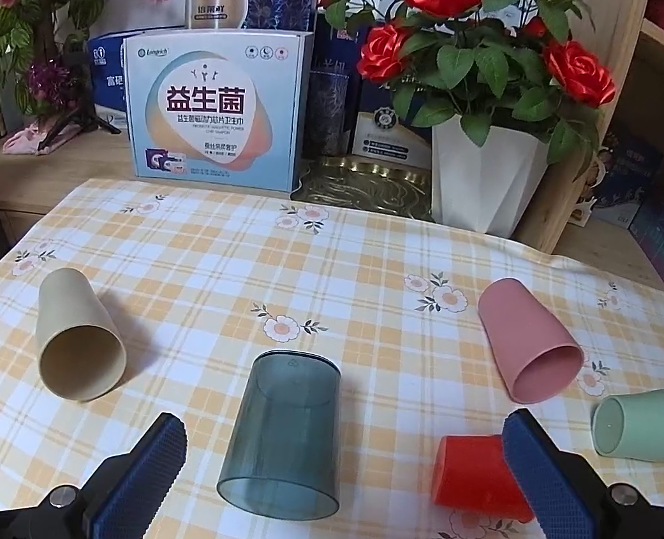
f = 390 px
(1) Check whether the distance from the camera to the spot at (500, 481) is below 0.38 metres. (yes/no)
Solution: yes
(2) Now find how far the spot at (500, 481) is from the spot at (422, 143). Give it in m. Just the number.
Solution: 0.601
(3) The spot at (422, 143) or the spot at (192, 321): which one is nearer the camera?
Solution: spot at (192, 321)
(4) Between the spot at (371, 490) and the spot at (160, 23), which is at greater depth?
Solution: spot at (160, 23)
